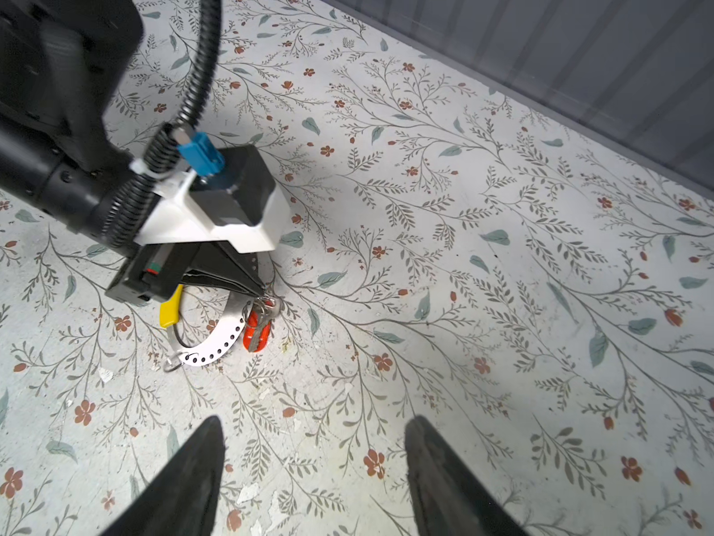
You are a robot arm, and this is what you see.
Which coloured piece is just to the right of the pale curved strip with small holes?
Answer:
The red-orange piece
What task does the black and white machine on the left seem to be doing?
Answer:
Gripping a small bundle of items
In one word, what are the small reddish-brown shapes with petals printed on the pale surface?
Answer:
Flowers
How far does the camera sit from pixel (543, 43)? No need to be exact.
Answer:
The camera sees pixel (543, 43) at a depth of 17 inches.
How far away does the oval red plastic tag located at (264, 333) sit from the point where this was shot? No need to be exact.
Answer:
Relative to the camera, the oval red plastic tag located at (264, 333) sits at a depth of 11 inches.
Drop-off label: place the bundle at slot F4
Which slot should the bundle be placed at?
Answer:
The bundle should be placed at slot F4.
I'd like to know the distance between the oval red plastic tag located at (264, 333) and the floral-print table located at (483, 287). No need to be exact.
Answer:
A string stretched from the oval red plastic tag located at (264, 333) to the floral-print table located at (483, 287) would measure 9 inches.
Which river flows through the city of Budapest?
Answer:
The Danube
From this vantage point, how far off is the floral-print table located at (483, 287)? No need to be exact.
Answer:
The floral-print table located at (483, 287) sits 13 inches from the camera.
